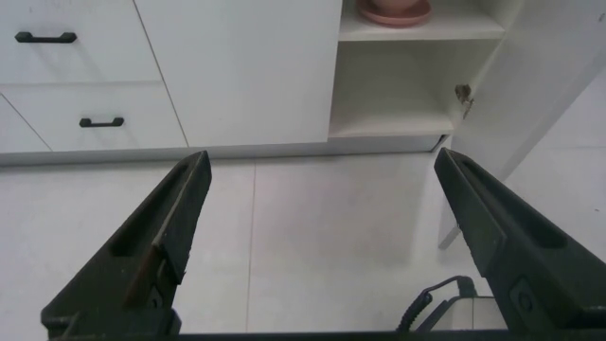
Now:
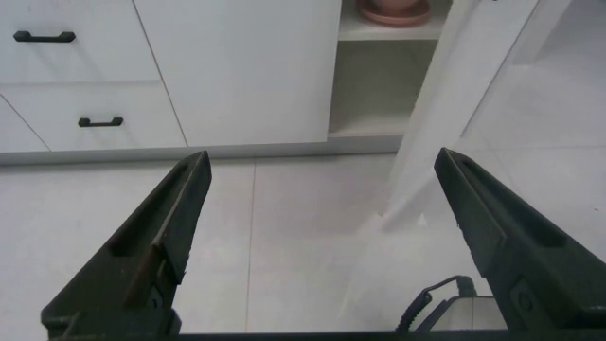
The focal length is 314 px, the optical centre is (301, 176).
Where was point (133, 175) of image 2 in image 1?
[133, 176]
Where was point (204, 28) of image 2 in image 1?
[205, 29]
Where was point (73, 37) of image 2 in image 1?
[74, 38]
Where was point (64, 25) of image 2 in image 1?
[66, 25]
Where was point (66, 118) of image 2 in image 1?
[68, 119]
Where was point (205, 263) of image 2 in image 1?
[206, 264]
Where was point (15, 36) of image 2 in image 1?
[17, 37]
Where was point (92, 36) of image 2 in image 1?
[93, 37]
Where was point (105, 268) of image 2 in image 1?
on the gripper
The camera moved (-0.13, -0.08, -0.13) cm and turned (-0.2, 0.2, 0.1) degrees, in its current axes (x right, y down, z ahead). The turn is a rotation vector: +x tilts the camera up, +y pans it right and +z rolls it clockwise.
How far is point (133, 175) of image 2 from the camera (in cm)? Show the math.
In image 1: (133, 176)
Lens distortion: small
With the camera's turn undone = (133, 176) rotated by (0.2, -0.2, -0.1) degrees = (132, 175)
Shift in x = 132 − 133 = -1 px, too small to triangulate
Depth by eye ≈ 93.5 cm
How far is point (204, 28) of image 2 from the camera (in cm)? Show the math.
In image 1: (205, 29)
Lens distortion: small
With the camera's turn undone = (205, 29) rotated by (0.2, -0.2, -0.1) degrees = (203, 28)
Shift in x = 203 − 204 = -1 px, too small to triangulate
Depth by eye ≈ 61.9 cm
